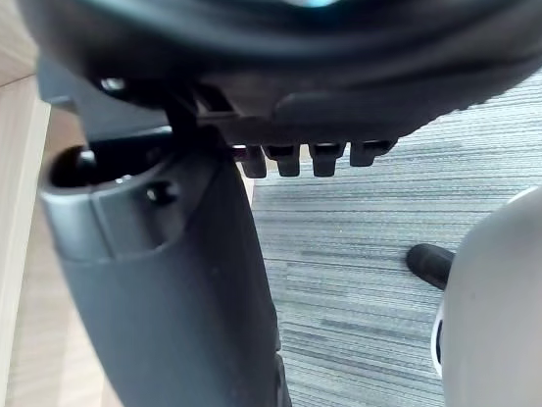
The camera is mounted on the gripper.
1. Which has the larger distance to the camera, point (338, 266) or point (517, 376)?
I'd go with point (338, 266).
2. Which has the larger distance to the camera, point (24, 175) or point (377, 327)?
I'd go with point (377, 327).
3. Which has the larger distance to the camera, point (272, 389) or point (370, 325)?
I'd go with point (370, 325).
4. camera to point (454, 139) distance pls
Report lengths in cm.
That's 56.2 cm.
5. Distance between point (377, 327) and point (517, 376) please
Report lengths in cm.
50.1 cm or so.
